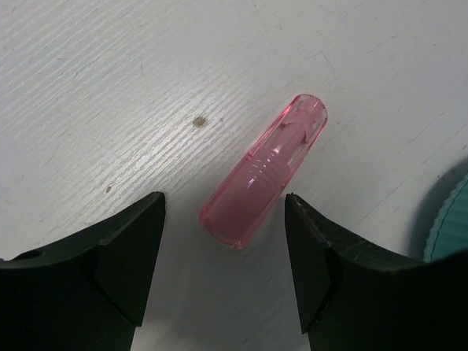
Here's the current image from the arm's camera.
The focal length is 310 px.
Q: What's the left-right separation from the fingertips to the pink marker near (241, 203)?
A: Right 0.9 cm
Q: Range to the pink marker?
A: Approx. 14.7 cm
